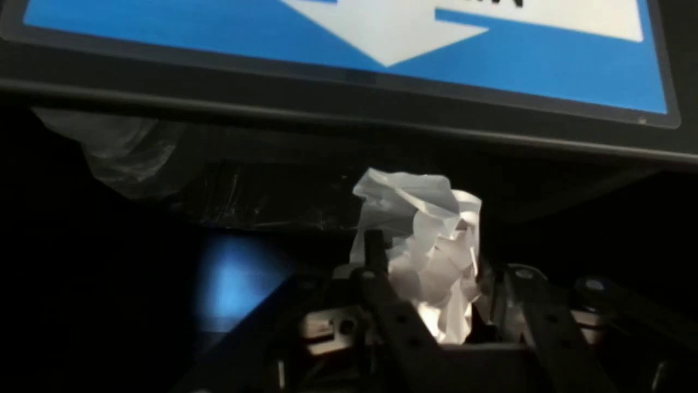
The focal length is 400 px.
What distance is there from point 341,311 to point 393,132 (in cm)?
8.5

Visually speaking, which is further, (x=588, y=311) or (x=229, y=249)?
(x=229, y=249)

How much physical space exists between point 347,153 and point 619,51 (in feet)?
1.179

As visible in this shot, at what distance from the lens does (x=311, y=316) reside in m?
0.109

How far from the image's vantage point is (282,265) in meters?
0.551

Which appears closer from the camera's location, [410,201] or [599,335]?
[599,335]

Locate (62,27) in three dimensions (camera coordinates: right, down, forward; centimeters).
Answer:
(-11.2, -6.6, 15.5)

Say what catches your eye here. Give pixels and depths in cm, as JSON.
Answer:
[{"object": "crumpled white paper", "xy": [435, 256], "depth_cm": 14.8}]

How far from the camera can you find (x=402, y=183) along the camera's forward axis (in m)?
0.167

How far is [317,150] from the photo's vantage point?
526mm

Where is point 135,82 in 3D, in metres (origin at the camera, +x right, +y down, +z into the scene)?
(-0.084, -0.045, 0.155)

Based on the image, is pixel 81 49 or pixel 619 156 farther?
pixel 619 156

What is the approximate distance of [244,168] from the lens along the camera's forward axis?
0.529 meters

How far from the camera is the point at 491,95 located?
17.9 centimetres

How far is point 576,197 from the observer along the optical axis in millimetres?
344

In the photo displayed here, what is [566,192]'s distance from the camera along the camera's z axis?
0.346m

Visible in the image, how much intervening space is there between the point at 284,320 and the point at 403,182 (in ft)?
0.280

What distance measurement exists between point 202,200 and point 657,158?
1.442 feet
